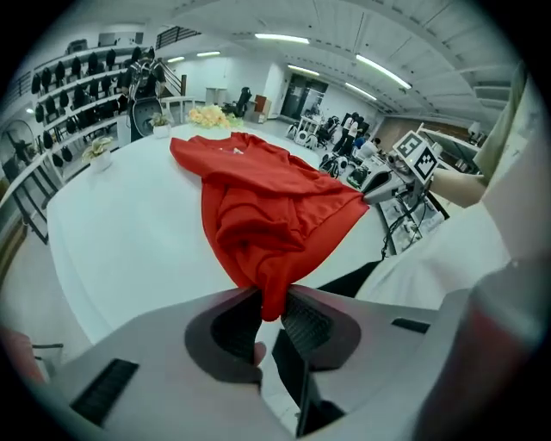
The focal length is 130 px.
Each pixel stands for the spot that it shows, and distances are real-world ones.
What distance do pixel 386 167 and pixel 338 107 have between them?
7.30m

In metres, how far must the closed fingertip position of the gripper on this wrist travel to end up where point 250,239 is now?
0.05

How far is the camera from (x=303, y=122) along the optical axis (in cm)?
337.5

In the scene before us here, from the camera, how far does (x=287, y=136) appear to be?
11.769 feet

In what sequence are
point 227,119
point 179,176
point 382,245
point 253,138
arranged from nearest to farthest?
point 179,176 < point 253,138 < point 227,119 < point 382,245

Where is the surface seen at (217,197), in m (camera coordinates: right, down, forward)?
(-0.083, -0.035, 0.185)

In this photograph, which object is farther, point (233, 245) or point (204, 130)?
point (204, 130)

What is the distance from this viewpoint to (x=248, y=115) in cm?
404.2

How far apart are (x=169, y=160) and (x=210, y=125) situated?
0.30m

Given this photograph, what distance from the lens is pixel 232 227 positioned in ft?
0.44

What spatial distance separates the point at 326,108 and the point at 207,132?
7258 millimetres

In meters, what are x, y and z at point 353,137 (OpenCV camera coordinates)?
(2.637, -2.735, 3.424)

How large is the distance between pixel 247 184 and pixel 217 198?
5.0cm

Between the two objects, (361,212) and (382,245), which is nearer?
(361,212)

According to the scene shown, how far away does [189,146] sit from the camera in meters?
0.26

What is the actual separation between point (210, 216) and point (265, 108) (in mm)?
5856

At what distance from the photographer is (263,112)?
4142 millimetres

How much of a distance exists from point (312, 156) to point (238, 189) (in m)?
0.48

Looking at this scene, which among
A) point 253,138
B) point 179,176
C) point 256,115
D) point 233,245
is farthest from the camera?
point 256,115

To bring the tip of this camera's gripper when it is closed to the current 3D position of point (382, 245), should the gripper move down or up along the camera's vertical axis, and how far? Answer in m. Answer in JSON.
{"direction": "down", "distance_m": 0.327}

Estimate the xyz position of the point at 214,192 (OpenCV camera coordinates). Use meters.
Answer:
(-0.088, -0.043, 0.187)

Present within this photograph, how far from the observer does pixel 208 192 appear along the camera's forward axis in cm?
19.1

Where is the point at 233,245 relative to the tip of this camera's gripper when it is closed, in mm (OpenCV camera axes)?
(-50, -27, 27)

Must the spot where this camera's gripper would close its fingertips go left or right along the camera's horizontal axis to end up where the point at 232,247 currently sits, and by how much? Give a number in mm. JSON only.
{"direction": "left", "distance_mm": 52}

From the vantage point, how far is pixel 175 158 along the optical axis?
245 millimetres

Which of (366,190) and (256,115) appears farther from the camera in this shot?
(256,115)

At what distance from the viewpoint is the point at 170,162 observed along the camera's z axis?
25.0 cm
